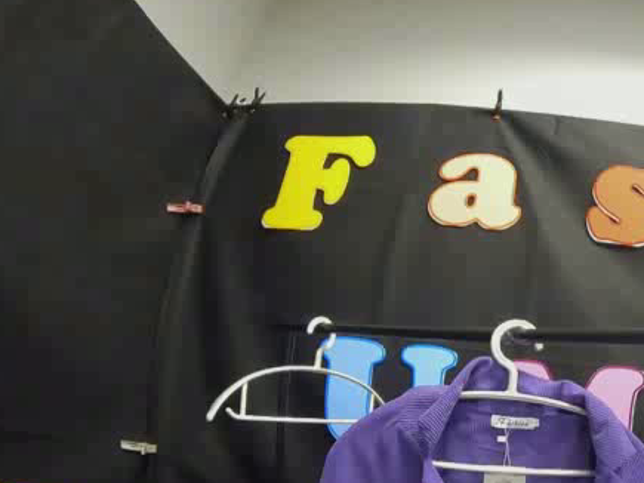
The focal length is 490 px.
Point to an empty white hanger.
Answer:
[280, 396]

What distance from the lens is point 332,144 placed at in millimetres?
1324

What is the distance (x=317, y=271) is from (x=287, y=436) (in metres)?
0.461

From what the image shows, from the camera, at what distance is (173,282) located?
124.4 cm

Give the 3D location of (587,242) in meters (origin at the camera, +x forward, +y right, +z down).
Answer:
(0.984, 0.616, -0.005)

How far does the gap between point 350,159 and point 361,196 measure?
5.30 inches

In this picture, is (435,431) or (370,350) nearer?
(435,431)

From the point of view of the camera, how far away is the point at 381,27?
1.935m

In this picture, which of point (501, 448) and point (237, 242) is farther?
point (237, 242)

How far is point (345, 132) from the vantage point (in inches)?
52.60

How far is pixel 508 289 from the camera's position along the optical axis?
3.323ft

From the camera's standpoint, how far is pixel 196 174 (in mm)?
1332

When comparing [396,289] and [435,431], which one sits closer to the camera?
[435,431]

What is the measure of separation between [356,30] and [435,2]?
0.387 m

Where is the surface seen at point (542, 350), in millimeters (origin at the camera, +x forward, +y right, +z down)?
(938, 478, 277)

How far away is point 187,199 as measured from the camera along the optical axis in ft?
4.288

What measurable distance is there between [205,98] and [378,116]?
54.5cm

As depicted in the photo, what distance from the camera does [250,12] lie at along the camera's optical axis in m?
2.064
